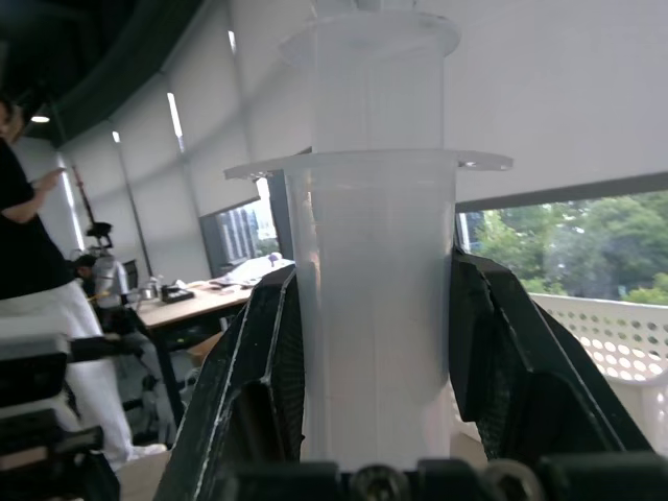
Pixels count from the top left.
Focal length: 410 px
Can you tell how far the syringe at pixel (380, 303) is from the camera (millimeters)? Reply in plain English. Roughly 85mm from the viewpoint.
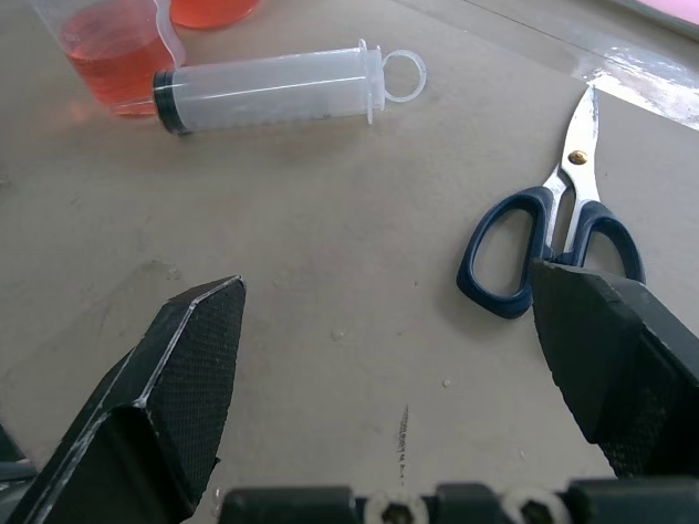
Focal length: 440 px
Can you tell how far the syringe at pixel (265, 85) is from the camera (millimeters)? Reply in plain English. Roughly 223mm from the viewpoint.
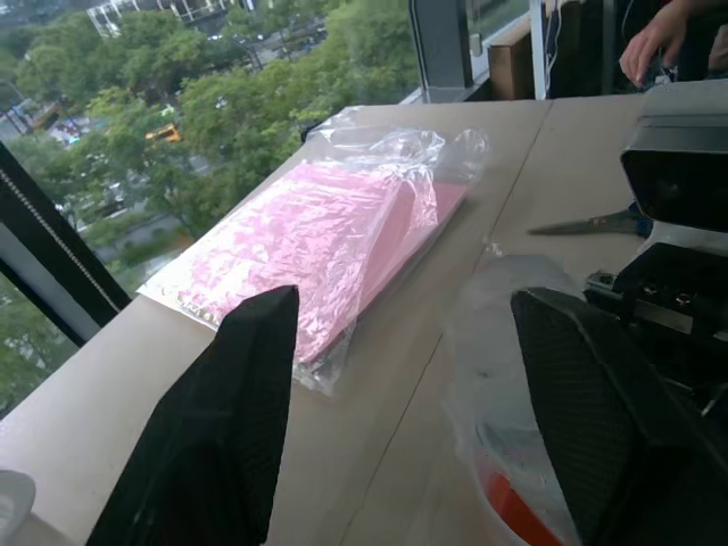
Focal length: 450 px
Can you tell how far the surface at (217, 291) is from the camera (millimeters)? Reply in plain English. Roughly 452mm from the viewpoint.
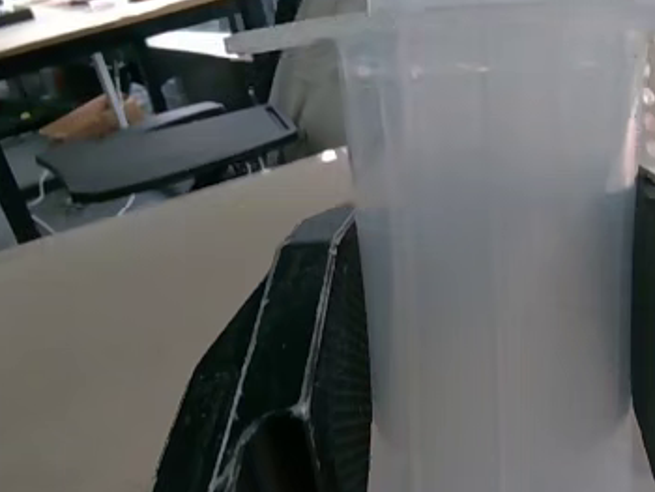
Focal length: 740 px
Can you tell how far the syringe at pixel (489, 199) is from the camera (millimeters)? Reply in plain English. Roughly 79mm from the viewpoint.
